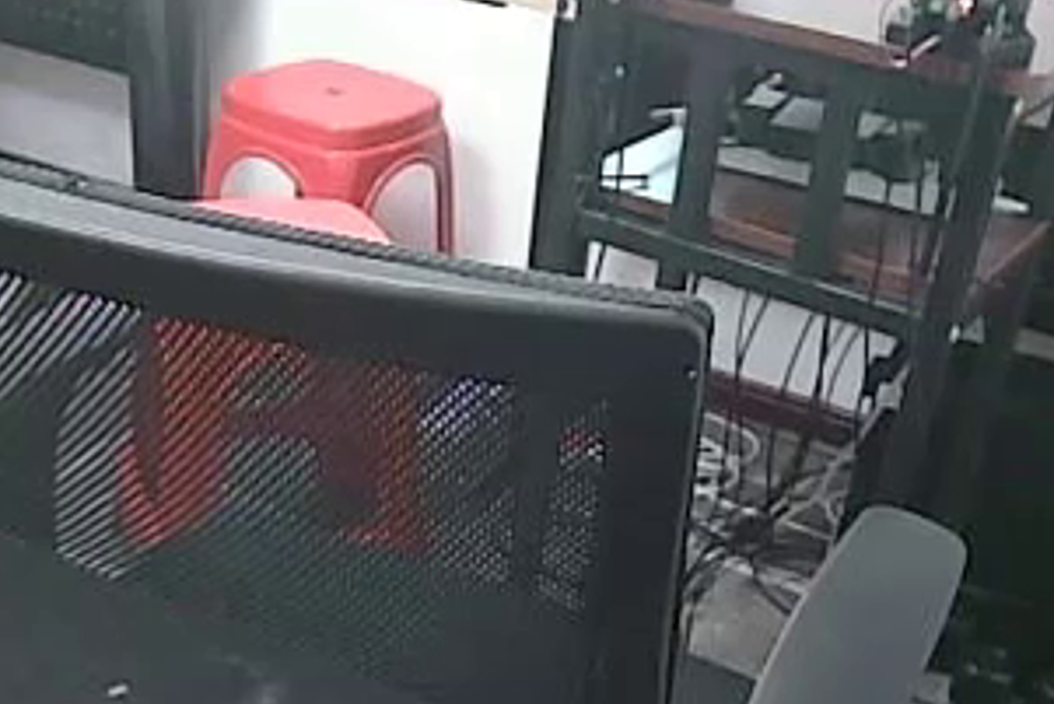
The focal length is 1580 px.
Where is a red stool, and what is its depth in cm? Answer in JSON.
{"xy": [334, 124], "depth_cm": 182.0}
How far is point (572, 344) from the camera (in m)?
0.423
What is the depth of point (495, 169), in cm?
198.4
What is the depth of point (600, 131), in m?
1.198
